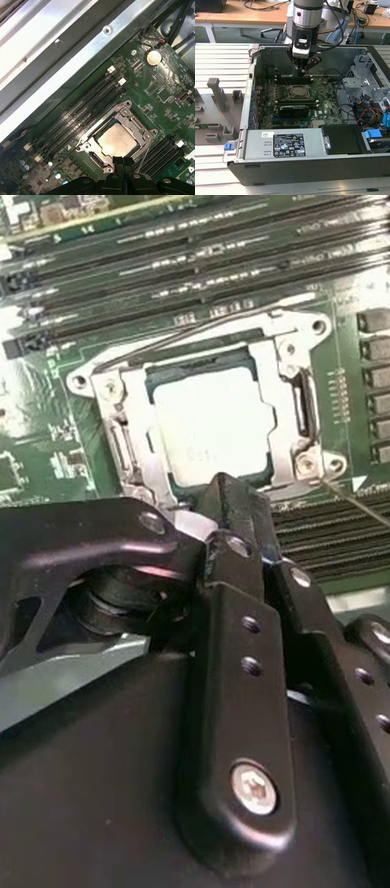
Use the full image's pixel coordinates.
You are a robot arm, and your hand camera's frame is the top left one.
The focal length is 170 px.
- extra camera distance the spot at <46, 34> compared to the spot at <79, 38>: 17.7 cm
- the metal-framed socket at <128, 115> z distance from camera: 23.6 cm
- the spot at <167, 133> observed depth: 24.2 cm
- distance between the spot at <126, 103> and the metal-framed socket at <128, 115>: 1.7 cm
